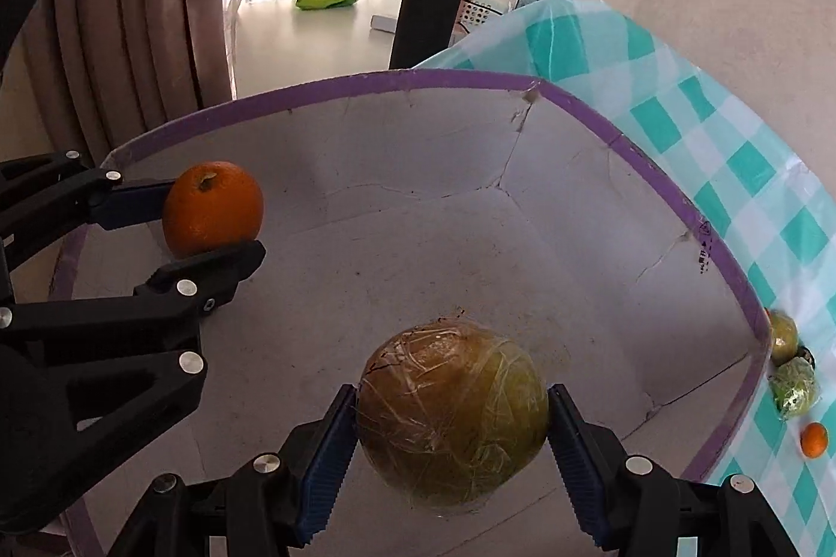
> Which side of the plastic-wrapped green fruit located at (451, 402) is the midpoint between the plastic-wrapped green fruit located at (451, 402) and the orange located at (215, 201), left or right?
left
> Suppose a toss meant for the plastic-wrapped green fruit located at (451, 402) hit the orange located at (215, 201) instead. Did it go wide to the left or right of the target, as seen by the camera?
left
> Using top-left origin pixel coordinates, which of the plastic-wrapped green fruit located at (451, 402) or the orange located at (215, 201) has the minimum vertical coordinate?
the orange
